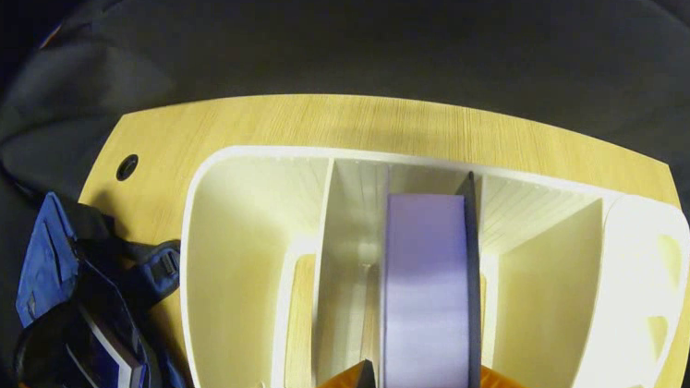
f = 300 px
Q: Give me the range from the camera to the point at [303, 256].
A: 31.8 centimetres.
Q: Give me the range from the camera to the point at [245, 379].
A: 21.5 centimetres.
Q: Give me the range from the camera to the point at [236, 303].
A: 22.4 centimetres.
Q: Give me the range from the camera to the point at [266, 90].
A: 42.0 centimetres.
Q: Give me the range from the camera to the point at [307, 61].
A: 32.4 centimetres.
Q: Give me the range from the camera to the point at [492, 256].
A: 26.6 centimetres.
